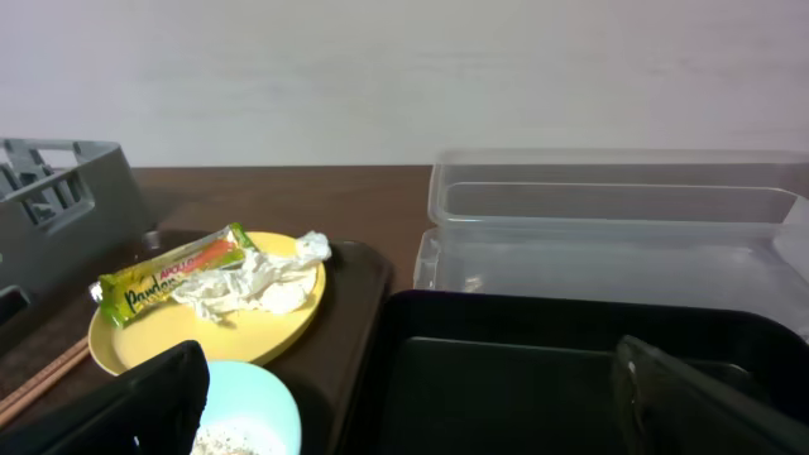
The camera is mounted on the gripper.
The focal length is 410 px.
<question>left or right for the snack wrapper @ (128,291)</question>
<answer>left</answer>
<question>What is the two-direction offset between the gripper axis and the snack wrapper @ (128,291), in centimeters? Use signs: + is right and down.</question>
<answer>(-23, 12)</answer>
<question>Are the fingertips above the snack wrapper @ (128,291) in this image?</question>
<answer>no</answer>
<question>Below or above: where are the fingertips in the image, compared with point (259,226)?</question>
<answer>below</answer>
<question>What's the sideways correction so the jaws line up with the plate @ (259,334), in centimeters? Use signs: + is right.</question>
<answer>-11</answer>
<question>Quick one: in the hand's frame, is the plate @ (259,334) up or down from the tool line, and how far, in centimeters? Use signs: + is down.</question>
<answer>14</answer>
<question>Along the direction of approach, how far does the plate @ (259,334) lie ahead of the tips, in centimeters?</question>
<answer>19</answer>
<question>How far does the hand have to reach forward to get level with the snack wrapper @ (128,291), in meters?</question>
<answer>0.21</answer>
